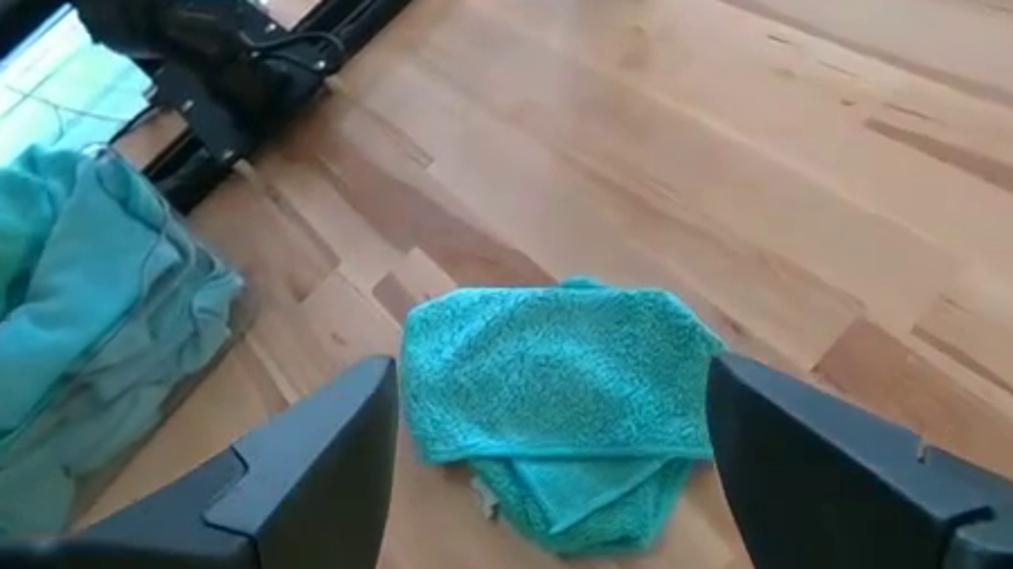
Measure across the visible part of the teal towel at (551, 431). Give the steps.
Real size ≈ 13.8 cm
Edges: (538, 542), (570, 281)
Size in the image = √((570 - 538)² + (542 - 281)²) = 263 px
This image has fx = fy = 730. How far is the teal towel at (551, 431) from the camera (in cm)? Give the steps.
Distance from the camera = focal length × real size / size in the image = 730 × 13.8 / 263 = 38.3 cm
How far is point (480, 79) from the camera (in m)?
0.564
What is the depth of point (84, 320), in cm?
44.9
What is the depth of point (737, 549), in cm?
32.9
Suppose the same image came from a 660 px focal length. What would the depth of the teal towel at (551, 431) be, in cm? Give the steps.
Distance from the camera = focal length × real size / size in the image = 660 × 13.8 / 263 = 34.6 cm
